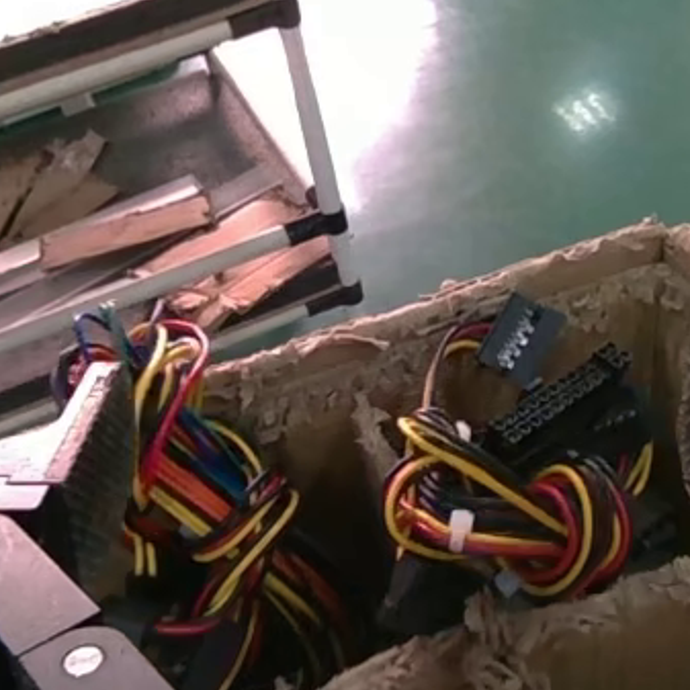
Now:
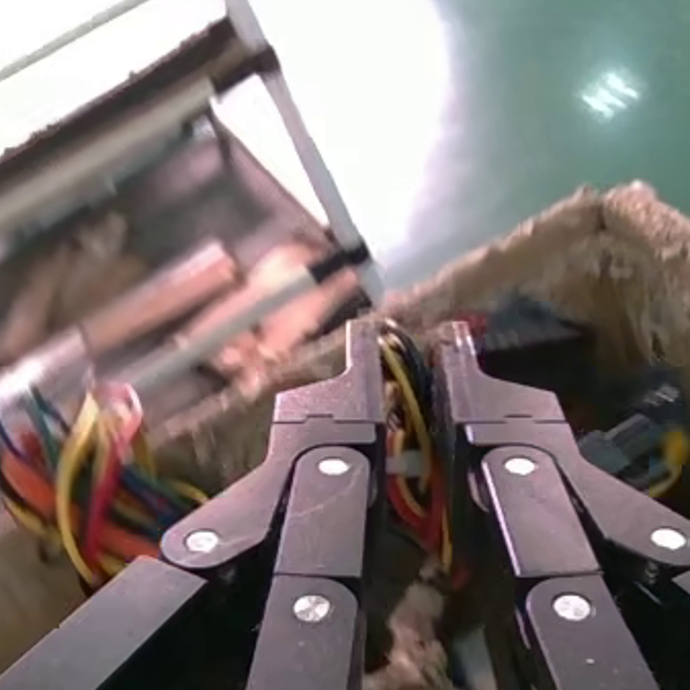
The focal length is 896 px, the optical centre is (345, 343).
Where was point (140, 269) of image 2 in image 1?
[107, 192]
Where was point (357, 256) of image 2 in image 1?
[335, 223]
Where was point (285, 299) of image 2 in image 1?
[257, 252]
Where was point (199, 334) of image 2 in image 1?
[163, 270]
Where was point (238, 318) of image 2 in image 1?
[206, 262]
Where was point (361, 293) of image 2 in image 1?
[329, 259]
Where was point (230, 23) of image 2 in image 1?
out of view
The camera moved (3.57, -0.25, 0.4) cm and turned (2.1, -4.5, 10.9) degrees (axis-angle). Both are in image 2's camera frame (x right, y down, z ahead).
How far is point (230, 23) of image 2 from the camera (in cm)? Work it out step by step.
Match in image 1: out of view, so can't triangulate
Depth by eye ≈ 93.1 cm
